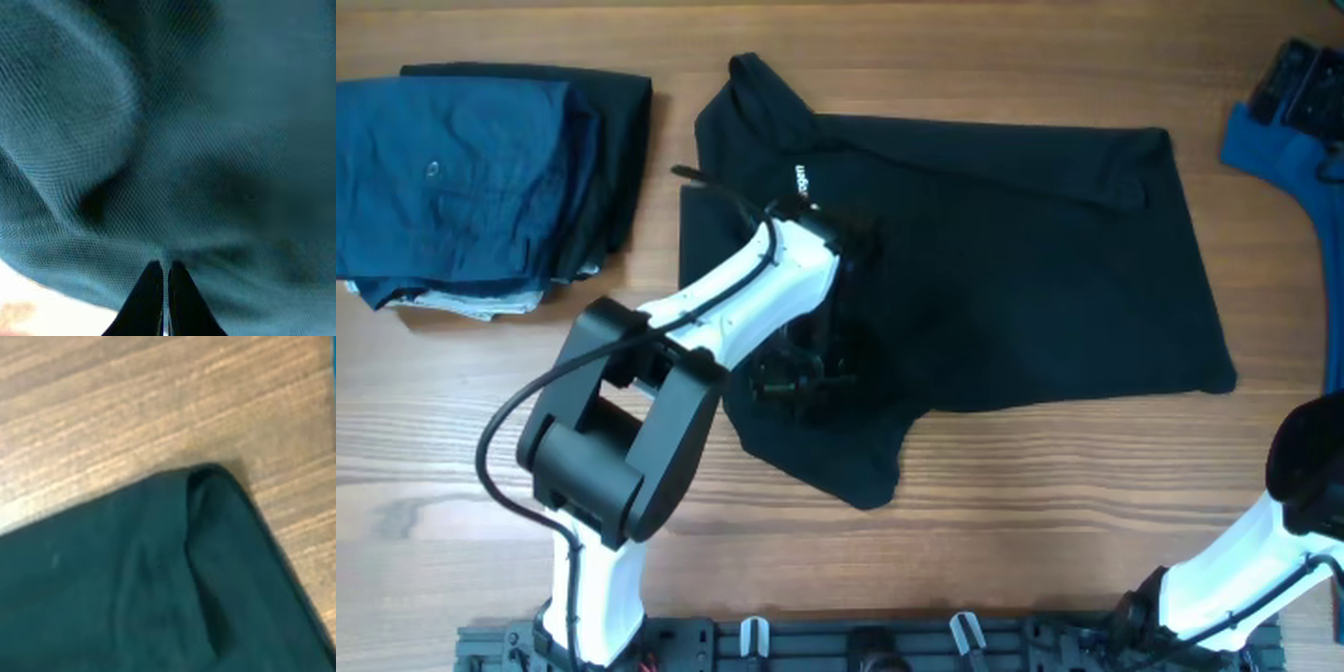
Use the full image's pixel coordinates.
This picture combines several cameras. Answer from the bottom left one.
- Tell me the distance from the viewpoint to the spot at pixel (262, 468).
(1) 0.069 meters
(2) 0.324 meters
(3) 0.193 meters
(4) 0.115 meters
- (2)
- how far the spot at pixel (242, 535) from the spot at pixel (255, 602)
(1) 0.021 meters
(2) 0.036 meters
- (2)
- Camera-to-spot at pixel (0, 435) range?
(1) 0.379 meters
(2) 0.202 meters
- (1)
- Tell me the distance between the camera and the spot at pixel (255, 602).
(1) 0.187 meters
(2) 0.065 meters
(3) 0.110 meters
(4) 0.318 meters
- (4)
